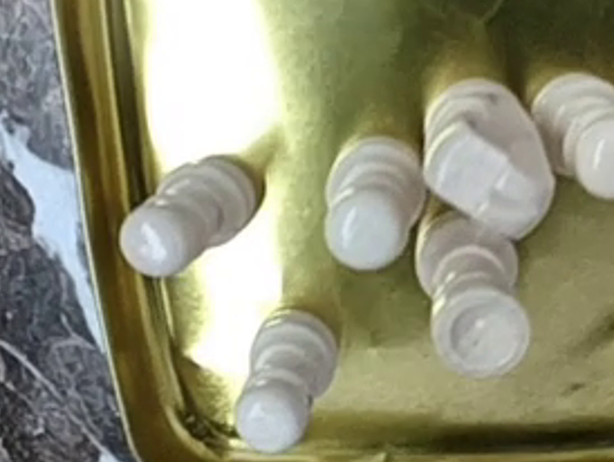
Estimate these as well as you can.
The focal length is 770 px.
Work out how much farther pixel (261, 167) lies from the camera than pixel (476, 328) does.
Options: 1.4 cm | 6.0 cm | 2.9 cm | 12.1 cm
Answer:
2.9 cm
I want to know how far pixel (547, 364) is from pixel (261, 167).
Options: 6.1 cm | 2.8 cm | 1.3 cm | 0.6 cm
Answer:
6.1 cm
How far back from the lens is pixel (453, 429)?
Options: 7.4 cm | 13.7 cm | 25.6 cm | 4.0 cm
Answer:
13.7 cm
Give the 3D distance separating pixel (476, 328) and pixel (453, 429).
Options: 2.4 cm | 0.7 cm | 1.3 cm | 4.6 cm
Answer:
4.6 cm
